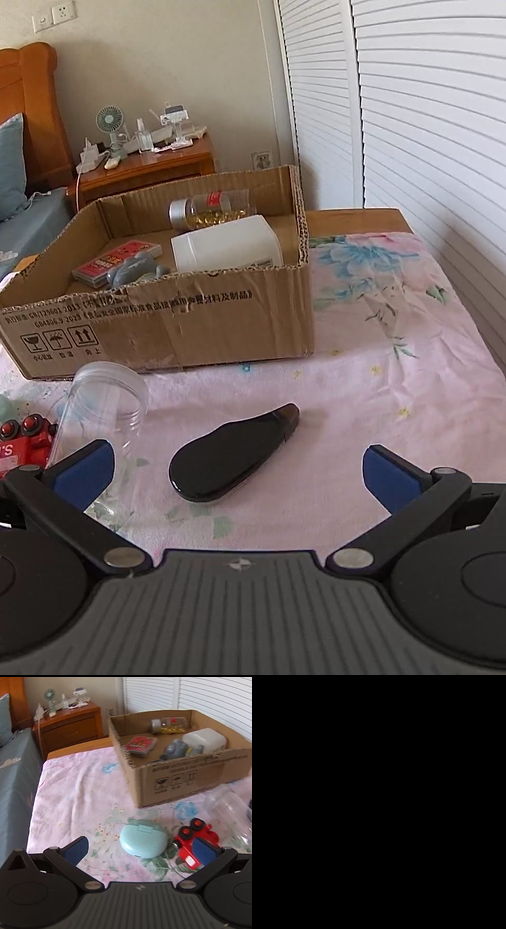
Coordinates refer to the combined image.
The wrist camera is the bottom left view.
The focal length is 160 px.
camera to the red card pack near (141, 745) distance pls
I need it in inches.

12.8 in.

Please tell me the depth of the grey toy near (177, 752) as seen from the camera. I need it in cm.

26.9 cm.

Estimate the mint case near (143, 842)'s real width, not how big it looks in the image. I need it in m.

0.060 m.

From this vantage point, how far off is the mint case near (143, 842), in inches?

7.4 in.

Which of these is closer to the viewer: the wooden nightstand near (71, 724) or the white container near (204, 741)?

The white container.

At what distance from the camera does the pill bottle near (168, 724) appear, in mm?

382 mm.

